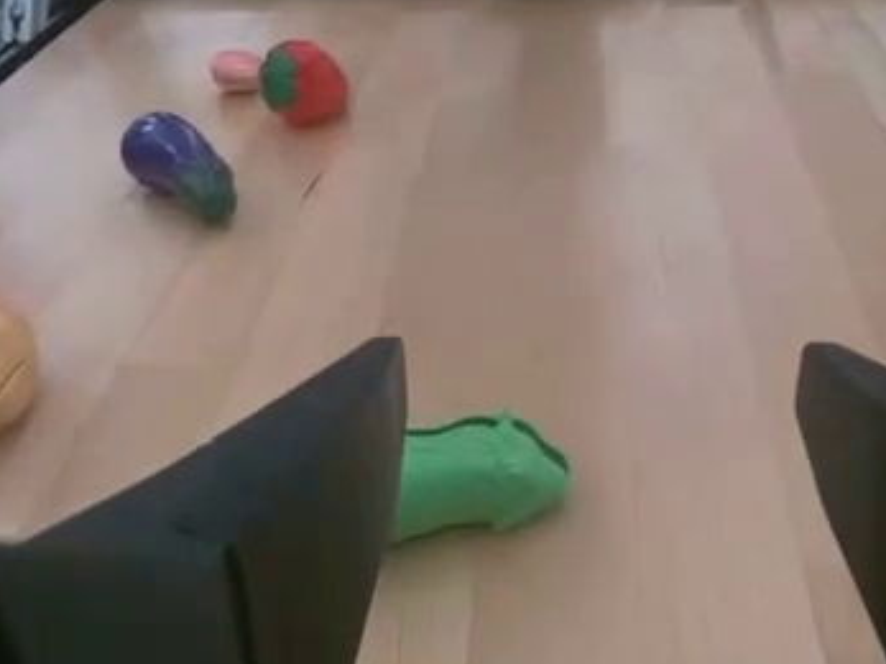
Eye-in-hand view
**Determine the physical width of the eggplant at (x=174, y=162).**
35 mm

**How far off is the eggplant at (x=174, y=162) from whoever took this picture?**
381 mm

